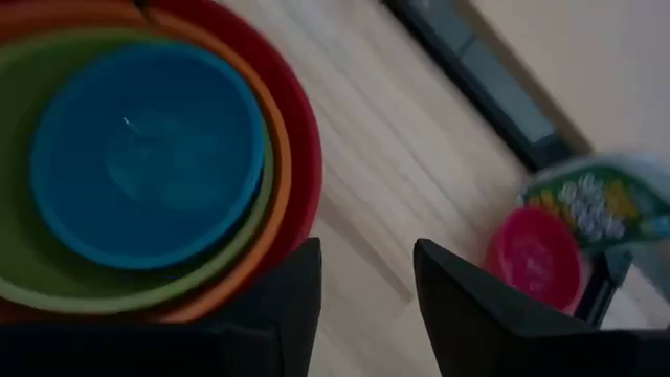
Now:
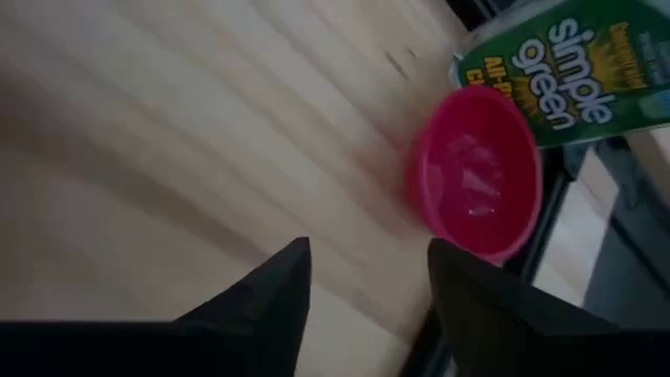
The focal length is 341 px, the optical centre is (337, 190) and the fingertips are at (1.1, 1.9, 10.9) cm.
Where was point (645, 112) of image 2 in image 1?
[642, 231]
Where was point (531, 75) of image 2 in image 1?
[570, 204]
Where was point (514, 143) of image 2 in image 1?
[562, 246]
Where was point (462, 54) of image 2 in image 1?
[525, 189]
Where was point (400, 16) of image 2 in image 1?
[485, 161]
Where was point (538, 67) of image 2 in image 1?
[574, 199]
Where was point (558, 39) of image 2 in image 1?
[584, 184]
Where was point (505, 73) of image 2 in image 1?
[553, 201]
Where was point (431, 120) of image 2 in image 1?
[504, 226]
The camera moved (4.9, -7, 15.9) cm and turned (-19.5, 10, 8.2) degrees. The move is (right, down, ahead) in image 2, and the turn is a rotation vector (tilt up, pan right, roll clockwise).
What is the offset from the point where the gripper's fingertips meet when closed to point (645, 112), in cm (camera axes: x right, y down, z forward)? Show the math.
In image 1: (642, 231)
Lens distortion: small
Corrected for the turn = (642, 231) rotated by (19.5, -10, -8.2) degrees = (551, 79)
Parallax in x = 551 − 645 = -94 px
Pixels from centre = 551 − 337 = 214 px
Depth = (focal length × move right − pixels from centre × move ahead) / parallax = (341 × 4.9 − 214 × 15.9) / (-94) = (1670.9 − 3402.6) / (-94) = -1731.7 / (-94) = 18.4 cm
Right of the camera ≈ 16.9 cm
Down from the camera ≈ -4.3 cm
From the fingertips = (right, down, depth) − fingertips = (16.9, -4.3, 18.4) − (1.1, 1.9, 10.9) = (15.8, -6.2, 7.5) cm
Is that point where the fingertips would close? no
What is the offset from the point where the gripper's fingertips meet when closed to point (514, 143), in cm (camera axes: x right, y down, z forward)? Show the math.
In image 1: (562, 246)
Lens distortion: small
Corrected for the turn = (562, 246) rotated by (19.5, -10, -8.2) degrees = (485, 103)
Parallax in y = 103 − 143 = -40 px
Pixels from centre = 103 − 190 = -87 px
Depth = (focal length × move down − pixels from centre × move ahead) / parallax = (341 × (-7) − (-87) × 15.9) / (-40) = (-2387 − (-1383.3)) / (-40) = -1003.7 / (-40) = 25.1 cm
Right of the camera = (x − centre x) × depth / focal length = (514 − 337) × 25.1 / 341 = 13.0 cm
Down from the camera = (y − centre y) × depth / focal length = (143 − 190) × 25.1 / 341 = -3.5 cm
From the fingertips = (right, down, depth) − fingertips = (13.0, -3.5, 25.1) − (1.1, 1.9, 10.9) = (11.9, -5.4, 14.2) cm
Is that point where the fingertips would close? no
